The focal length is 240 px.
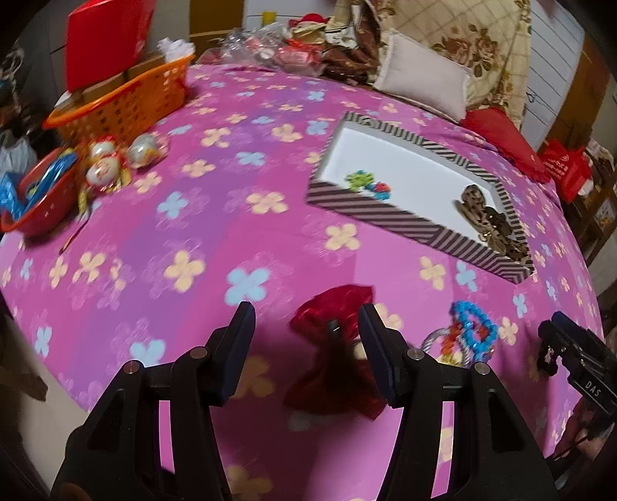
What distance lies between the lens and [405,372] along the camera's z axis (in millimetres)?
70

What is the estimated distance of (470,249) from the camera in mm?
229

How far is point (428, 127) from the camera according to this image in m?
0.439

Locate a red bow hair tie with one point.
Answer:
(336, 347)

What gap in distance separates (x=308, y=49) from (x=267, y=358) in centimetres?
99.7

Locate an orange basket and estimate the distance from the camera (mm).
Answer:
(127, 100), 243 mm

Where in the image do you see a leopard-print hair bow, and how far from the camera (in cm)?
(484, 216), 26.8 cm

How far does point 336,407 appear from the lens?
0.488ft

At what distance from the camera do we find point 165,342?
0.158 metres

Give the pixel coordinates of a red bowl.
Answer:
(39, 193)

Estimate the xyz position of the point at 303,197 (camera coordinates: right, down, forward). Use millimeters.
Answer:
(-2, -64, 269)

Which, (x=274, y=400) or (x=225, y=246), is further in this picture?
(x=225, y=246)

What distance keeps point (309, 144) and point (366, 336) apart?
0.315m

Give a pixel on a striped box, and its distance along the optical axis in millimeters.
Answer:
[370, 210], 240 millimeters

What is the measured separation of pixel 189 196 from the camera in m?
0.250

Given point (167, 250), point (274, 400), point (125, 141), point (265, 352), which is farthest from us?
point (125, 141)

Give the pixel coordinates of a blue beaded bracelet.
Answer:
[474,328]

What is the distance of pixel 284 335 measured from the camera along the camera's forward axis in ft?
0.586

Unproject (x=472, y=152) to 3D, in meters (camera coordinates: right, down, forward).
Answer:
(0.439, -0.263, 0.471)

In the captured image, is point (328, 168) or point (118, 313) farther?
point (328, 168)

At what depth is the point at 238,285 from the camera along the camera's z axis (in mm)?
198

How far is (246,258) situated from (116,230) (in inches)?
6.54

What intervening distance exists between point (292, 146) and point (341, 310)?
0.858ft
